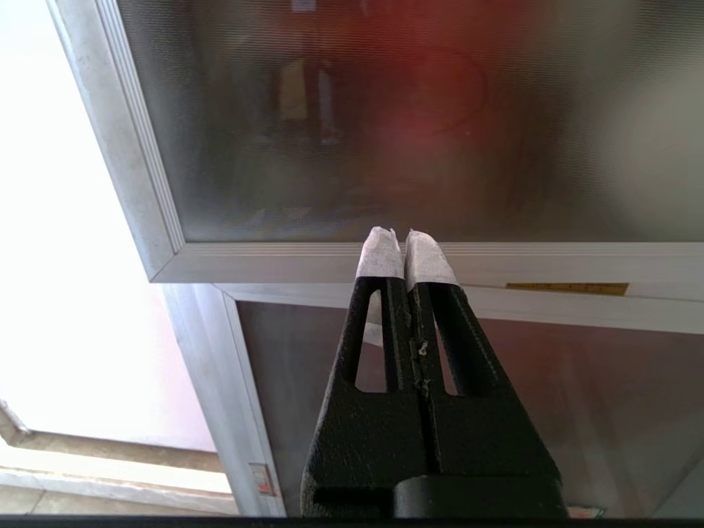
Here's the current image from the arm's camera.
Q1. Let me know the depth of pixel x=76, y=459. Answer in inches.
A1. 42.8 inches.

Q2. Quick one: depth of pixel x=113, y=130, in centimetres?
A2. That's 32.8 centimetres.

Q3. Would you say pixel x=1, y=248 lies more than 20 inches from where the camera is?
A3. Yes.

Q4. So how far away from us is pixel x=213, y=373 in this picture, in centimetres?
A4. It's 48.4 centimetres away.

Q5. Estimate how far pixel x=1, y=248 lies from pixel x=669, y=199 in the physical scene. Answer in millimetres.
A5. About 868 millimetres, straight-line.

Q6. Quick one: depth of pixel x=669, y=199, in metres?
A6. Somewhere near 0.322 metres.

